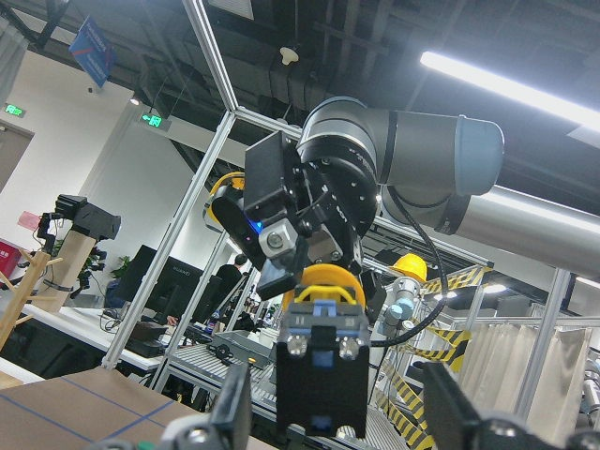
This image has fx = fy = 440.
Can you tell me whether the point at (356,255) or the point at (554,255) is closer to the camera? the point at (356,255)
Which is further off, the point at (36,417) or the point at (238,236)? the point at (36,417)
What is the true 3D distance from the point at (36,417) to the point at (573,212)? 0.883 metres
For the point at (573,212) and the point at (248,224), whose distance to the camera is larger? the point at (573,212)
Quick sanity check: the point at (280,149) more than 0.2 metres out from the camera? (yes/no) yes
